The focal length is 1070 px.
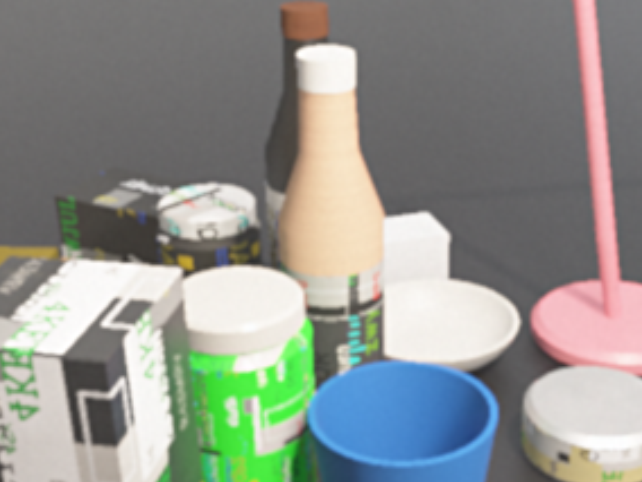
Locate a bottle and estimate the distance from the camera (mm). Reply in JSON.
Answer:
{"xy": [333, 222], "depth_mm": 578}

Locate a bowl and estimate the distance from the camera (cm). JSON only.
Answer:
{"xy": [446, 324], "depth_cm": 76.0}

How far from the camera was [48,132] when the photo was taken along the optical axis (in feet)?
3.943

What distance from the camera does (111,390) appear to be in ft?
1.219

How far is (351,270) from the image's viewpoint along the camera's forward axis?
589 millimetres

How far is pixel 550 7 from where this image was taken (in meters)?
1.735

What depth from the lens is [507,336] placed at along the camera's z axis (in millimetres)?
711

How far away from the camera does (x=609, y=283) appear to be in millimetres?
722

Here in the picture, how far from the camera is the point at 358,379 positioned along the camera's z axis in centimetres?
52.2

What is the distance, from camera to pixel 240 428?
48.6 centimetres
